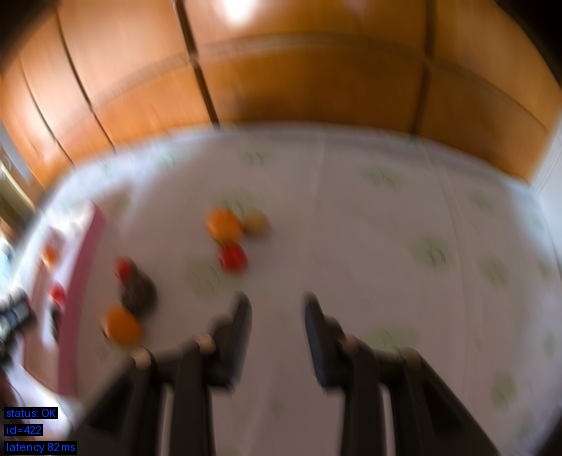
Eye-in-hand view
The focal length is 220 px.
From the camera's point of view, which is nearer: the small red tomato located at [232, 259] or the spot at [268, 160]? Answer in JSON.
{"result": "small red tomato located at [232, 259]"}
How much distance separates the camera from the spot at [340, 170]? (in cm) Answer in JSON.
{"result_cm": 26.0}
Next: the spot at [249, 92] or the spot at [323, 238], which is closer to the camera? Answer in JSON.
{"result": "spot at [323, 238]"}
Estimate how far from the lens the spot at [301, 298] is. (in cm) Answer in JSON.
{"result_cm": 18.4}
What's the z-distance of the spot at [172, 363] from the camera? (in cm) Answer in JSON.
{"result_cm": 6.9}
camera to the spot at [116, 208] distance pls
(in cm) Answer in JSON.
{"result_cm": 28.1}
